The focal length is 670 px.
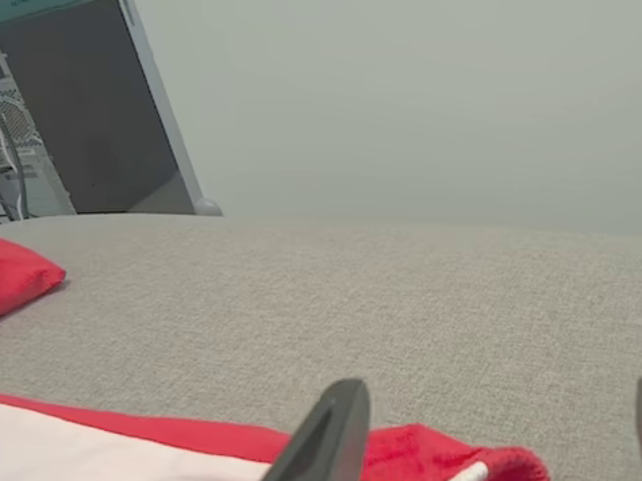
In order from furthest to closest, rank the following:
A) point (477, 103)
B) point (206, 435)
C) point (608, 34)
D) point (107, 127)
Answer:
1. point (107, 127)
2. point (477, 103)
3. point (608, 34)
4. point (206, 435)

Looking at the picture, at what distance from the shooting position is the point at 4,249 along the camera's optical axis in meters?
0.479

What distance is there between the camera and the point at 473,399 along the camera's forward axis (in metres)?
0.265

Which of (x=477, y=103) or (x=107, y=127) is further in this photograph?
(x=107, y=127)

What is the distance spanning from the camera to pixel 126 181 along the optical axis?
5.930ft

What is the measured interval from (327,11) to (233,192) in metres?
0.303

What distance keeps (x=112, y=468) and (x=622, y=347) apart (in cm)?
21.0

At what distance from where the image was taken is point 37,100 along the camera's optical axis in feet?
4.898

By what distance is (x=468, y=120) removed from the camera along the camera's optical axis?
2.426 feet

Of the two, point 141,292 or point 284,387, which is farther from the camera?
point 141,292

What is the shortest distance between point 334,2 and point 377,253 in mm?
426

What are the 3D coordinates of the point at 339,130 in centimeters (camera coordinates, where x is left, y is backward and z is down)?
(-2.5, -83.9, -13.0)

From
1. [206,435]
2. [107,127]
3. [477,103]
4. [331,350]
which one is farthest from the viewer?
[107,127]

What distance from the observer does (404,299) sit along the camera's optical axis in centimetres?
35.7

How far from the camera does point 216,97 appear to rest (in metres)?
0.925

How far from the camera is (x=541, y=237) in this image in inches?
16.42

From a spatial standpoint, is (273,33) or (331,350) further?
(273,33)

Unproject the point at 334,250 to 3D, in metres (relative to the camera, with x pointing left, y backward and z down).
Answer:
(-0.009, -0.450, 0.007)

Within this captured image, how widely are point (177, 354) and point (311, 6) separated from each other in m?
0.535

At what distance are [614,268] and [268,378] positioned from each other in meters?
0.196

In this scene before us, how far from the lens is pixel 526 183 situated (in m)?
0.731

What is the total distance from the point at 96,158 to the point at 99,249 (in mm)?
1217

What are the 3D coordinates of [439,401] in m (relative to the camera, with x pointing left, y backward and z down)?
(-0.047, -0.269, 0.066)
